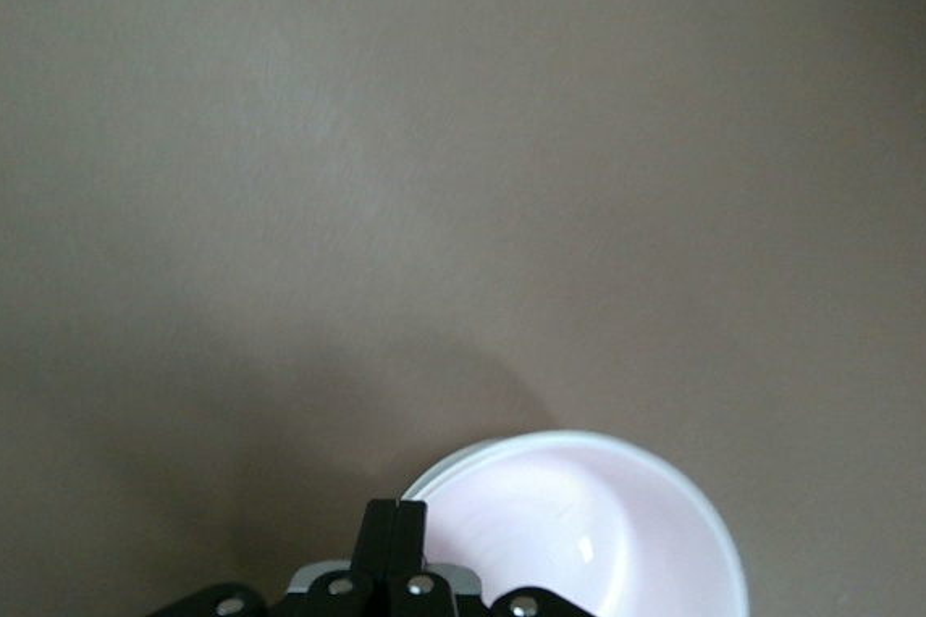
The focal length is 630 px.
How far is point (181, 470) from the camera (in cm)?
20.5
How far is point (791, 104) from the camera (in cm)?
24.5
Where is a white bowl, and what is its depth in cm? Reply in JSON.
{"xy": [582, 516], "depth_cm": 22.5}
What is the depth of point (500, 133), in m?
0.223
